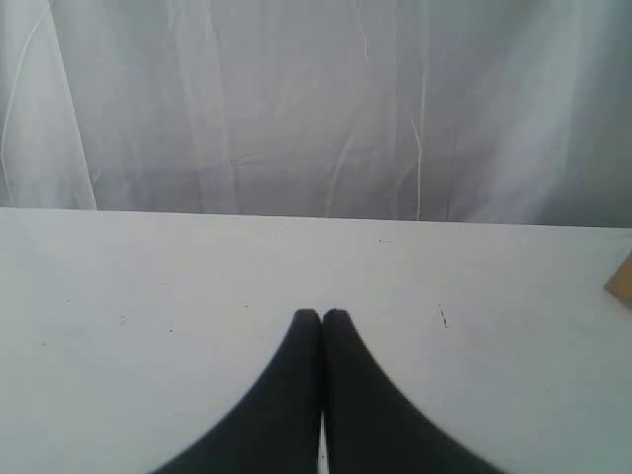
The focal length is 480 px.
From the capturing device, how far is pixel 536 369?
16.61 inches

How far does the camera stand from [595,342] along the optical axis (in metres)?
0.46

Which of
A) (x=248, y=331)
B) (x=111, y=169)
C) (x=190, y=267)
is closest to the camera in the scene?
(x=248, y=331)

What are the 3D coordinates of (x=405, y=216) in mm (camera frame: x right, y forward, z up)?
(154, 832, -4)

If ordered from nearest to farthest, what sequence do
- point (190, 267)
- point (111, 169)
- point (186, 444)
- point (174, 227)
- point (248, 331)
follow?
point (186, 444)
point (248, 331)
point (190, 267)
point (174, 227)
point (111, 169)

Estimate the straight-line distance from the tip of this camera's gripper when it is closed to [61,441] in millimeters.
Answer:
319

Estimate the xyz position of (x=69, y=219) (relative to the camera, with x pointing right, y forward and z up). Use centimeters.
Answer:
(-37.3, 74.3, -0.8)

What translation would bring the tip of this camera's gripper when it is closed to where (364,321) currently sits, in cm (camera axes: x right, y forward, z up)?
(4.8, 36.8, -7.5)

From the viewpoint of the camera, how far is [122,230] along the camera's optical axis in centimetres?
70.5

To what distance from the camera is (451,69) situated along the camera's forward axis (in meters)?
0.73

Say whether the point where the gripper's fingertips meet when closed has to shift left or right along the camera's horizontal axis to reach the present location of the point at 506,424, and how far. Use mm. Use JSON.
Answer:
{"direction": "right", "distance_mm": 139}

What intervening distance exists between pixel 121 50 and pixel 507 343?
688 mm

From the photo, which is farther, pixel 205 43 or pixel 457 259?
pixel 205 43

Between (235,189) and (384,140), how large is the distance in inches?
10.55

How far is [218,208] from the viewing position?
0.86 meters

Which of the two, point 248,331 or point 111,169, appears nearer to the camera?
point 248,331

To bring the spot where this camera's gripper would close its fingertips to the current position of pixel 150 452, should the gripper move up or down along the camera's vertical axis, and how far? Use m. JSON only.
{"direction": "down", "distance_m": 0.132}

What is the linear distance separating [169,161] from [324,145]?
10.59 inches

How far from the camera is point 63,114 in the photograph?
0.82 meters

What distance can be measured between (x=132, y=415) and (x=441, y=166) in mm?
588

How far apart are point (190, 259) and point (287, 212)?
262 mm

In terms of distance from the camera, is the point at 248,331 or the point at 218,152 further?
the point at 218,152

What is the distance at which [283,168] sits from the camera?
81.7 cm

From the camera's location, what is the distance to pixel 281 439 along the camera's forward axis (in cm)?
6.6

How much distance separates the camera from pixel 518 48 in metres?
0.71

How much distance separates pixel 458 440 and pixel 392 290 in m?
0.21

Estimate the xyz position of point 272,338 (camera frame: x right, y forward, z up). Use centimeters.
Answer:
(-4.1, 46.0, -11.7)
